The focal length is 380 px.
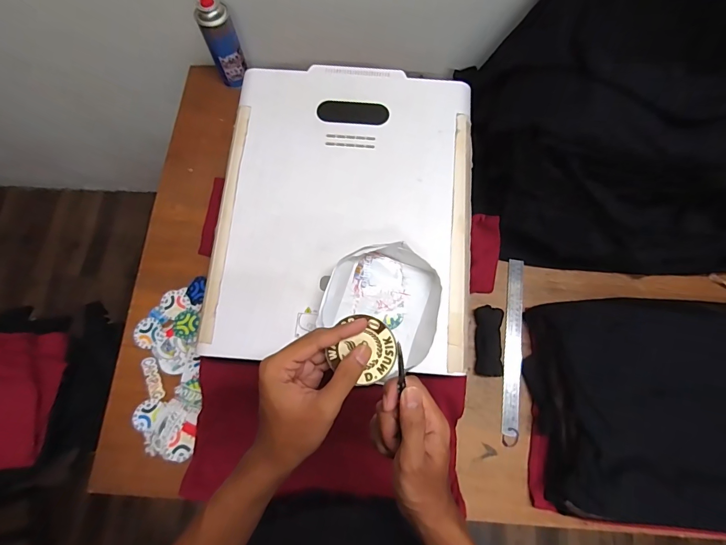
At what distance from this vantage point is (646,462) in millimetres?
624

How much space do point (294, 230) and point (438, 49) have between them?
21.02 inches

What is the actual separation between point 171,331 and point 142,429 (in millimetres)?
176

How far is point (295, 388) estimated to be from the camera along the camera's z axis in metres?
0.335

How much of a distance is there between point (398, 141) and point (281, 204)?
0.735 ft

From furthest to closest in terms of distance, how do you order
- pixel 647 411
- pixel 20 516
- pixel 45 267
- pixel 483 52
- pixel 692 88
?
pixel 45 267 > pixel 20 516 > pixel 483 52 > pixel 647 411 > pixel 692 88

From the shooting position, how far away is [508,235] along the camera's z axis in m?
0.758

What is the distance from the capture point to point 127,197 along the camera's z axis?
1.767 metres

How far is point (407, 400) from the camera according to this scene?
13.32 inches

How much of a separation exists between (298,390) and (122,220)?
1.795 meters

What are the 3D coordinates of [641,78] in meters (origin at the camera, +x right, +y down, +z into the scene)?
(0.381, -0.264, 0.525)

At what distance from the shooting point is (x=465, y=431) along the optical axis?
697mm

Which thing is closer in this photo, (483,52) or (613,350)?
(613,350)

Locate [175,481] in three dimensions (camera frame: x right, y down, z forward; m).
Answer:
(-0.318, 0.353, 0.652)

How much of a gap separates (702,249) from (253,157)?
32.39 inches

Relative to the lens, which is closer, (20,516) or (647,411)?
(647,411)

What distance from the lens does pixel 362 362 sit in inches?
13.46

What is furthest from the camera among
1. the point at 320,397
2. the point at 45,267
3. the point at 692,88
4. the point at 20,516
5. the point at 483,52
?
the point at 45,267

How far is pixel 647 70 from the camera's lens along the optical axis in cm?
53.2

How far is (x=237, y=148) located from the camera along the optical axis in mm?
652

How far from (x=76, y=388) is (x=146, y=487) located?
1.047 ft

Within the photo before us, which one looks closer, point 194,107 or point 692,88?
point 692,88

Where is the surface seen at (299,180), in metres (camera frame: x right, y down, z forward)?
(-0.104, -0.151, 0.630)
